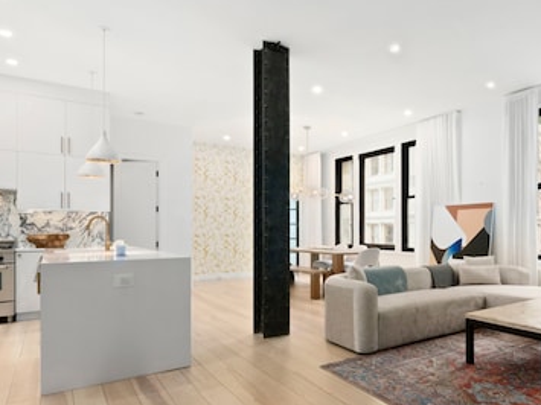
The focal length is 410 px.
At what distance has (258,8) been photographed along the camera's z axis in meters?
3.93

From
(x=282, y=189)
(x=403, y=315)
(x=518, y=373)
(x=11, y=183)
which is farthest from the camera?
(x=11, y=183)

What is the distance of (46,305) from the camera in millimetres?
3215

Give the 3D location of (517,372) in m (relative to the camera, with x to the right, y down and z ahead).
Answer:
(1.95, 1.35, 2.84)

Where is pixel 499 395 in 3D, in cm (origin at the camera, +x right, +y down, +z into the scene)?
(156, 132, 246)

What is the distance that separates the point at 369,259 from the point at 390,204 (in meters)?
2.66

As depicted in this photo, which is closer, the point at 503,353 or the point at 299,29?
the point at 503,353

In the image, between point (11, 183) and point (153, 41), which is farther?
point (11, 183)

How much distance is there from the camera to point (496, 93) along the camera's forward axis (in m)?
5.71

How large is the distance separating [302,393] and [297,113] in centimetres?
532

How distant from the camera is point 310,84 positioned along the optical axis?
5.80 m

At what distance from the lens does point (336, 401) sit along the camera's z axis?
2.62m

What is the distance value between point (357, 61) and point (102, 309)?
147 inches

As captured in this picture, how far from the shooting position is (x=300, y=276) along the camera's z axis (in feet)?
30.7

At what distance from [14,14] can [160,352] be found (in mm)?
3376

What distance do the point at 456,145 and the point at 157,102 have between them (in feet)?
16.1

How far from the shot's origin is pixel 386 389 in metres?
2.74

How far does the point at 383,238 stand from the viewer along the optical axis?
8550mm

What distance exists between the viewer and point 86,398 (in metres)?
3.03

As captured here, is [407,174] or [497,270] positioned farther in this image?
[407,174]

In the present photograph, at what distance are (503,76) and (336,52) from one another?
235 cm

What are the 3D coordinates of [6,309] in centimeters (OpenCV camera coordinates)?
(-310, 134, 567)

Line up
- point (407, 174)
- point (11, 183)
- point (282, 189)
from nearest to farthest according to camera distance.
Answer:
point (282, 189), point (11, 183), point (407, 174)
